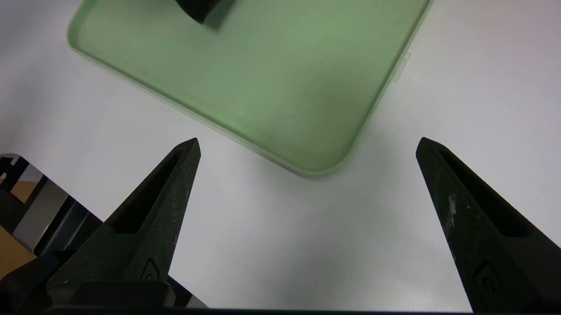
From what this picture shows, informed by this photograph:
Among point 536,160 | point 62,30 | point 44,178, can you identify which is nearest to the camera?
point 536,160

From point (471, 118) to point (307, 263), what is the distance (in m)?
0.179

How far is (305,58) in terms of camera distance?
0.903 ft

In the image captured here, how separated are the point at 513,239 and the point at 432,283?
0.565 feet

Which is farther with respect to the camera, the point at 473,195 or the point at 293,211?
the point at 293,211

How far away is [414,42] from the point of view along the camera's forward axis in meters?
0.255

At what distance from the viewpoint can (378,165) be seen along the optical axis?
24.0 centimetres

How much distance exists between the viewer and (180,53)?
0.314 metres

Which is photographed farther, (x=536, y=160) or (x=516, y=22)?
(x=516, y=22)

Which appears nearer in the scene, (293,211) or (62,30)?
(293,211)

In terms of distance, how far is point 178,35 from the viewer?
31.9 centimetres

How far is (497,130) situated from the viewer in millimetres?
223

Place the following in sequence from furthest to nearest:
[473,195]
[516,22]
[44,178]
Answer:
1. [44,178]
2. [516,22]
3. [473,195]

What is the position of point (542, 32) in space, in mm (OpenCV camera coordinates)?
(213, -104, 231)

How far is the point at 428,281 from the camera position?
213 millimetres

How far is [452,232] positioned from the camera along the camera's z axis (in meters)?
0.088

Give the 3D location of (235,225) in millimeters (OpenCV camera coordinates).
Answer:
(-43, 61, 259)

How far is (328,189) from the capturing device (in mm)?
245

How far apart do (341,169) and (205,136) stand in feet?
0.450

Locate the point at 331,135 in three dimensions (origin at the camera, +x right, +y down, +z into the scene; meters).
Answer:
(0.043, -0.021, 0.254)

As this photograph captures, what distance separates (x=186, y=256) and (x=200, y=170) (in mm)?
81

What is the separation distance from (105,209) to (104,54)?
18.8cm

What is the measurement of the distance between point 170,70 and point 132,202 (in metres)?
0.265
